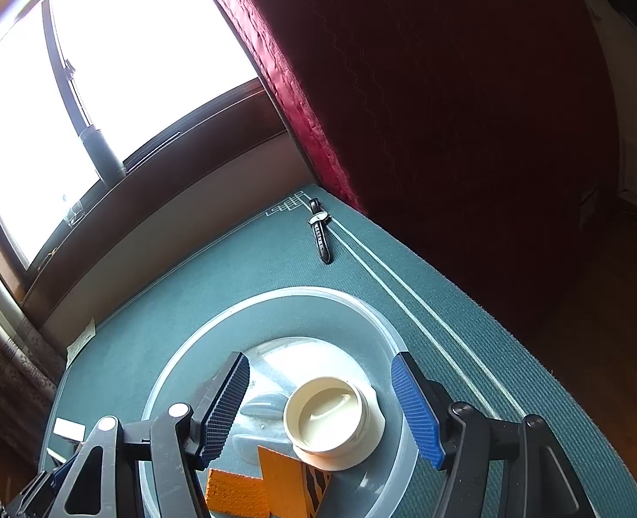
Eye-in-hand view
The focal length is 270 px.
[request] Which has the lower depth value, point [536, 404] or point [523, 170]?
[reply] Point [536, 404].
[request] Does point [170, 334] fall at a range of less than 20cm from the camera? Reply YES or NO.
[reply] NO
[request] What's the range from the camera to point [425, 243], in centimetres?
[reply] Around 41cm.
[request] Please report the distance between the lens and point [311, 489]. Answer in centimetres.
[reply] Looks like 10cm.
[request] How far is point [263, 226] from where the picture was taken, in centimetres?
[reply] I'd say 47cm.
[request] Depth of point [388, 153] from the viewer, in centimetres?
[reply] The depth is 35cm.
